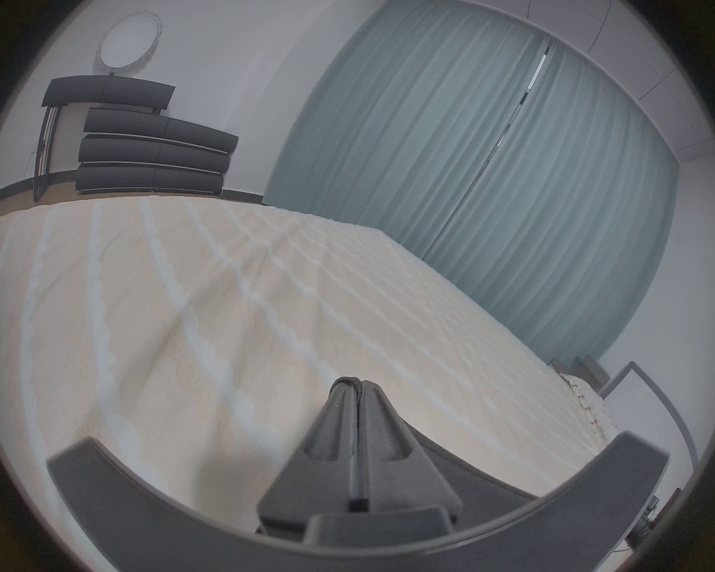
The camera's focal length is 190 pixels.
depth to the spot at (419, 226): 119.9 cm.
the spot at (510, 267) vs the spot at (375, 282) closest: The spot at (375, 282).
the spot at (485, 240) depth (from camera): 105.5 cm.
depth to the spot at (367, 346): 21.7 cm.
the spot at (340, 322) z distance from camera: 22.9 cm.
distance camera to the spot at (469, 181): 100.8 cm.
